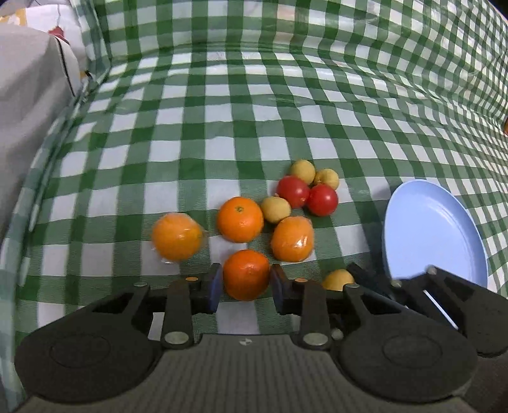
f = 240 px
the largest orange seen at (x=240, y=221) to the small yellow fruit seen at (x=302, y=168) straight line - 97 millimeters.
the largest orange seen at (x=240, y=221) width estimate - 39 millimeters.
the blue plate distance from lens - 232 millimeters.
